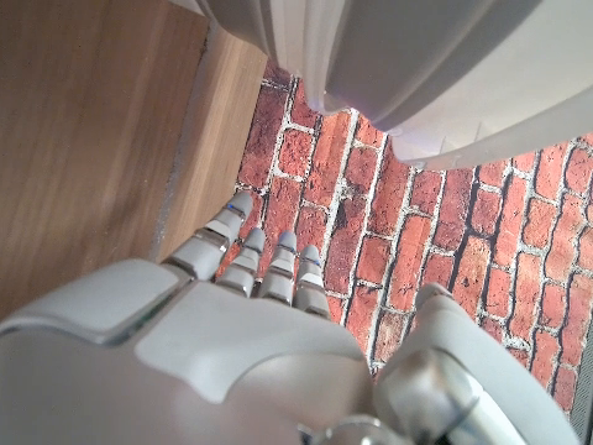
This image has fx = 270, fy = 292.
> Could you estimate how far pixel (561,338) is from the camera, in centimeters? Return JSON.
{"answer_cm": 56.5}
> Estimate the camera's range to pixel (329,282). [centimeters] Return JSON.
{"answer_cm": 55.3}
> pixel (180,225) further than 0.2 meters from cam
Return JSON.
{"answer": true}
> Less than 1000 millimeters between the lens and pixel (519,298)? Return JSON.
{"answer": true}
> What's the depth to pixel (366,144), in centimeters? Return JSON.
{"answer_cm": 56.3}
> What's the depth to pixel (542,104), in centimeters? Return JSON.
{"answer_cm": 8.8}
